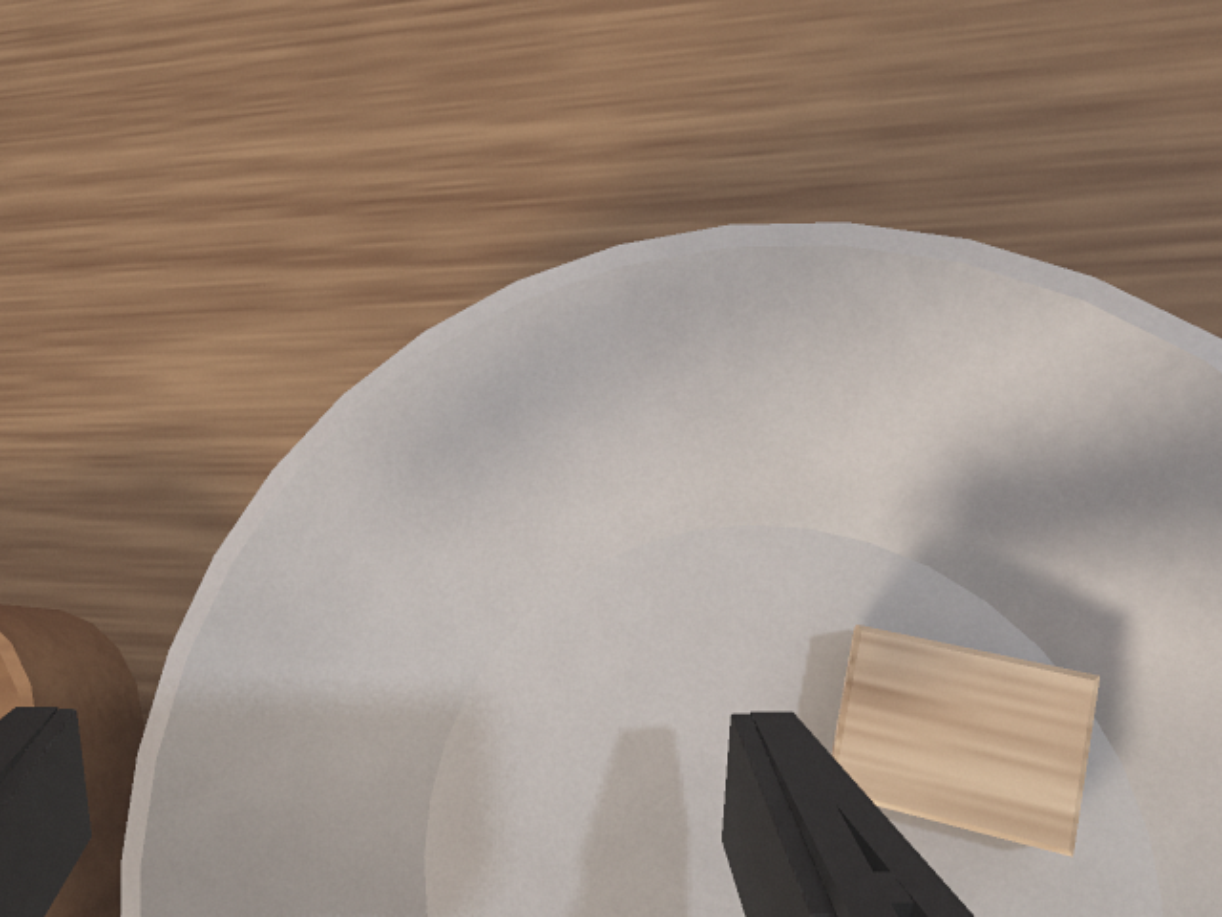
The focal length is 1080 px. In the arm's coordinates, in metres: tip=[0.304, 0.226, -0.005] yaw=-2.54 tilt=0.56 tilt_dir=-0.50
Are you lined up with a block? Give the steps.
Block: at (967, 736)
Spot straight below the gripper: (506, 751)
Gap right in the image: about 0.058 m
Gap up in the image: about 0.004 m
Image right, in the arm's axes = (cos(yaw), sin(yaw)) = (cos(-2.54), sin(-2.54)) = (-0.824, -0.566)
Image up, in the arm's axes = (-sin(yaw), cos(yaw)) = (0.566, -0.824)
Move = gap right * image right + gap up * image up = 0.058 * (-0.824, -0.566) + 0.004 * (0.566, -0.824) = (-0.046, -0.036) m
New position = tip + move = (0.304, 0.226) + (-0.046, -0.036) = (0.258, 0.190) m
Length of the move = sqrt((-0.046)^2 + (-0.036)^2) = 0.058 m
Lined up (within 0.02 m)? 0.058 >= 0.02, so no
